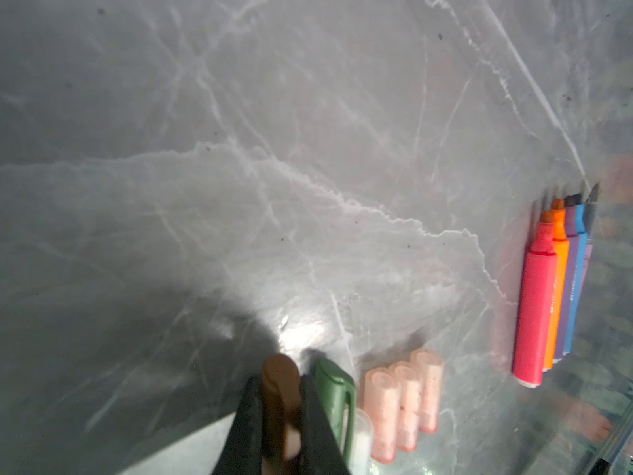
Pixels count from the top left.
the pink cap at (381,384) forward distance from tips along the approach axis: 1.7 cm
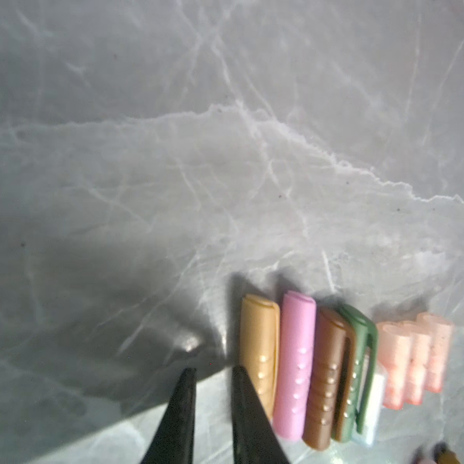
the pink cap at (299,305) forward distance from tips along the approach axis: 1.5 cm
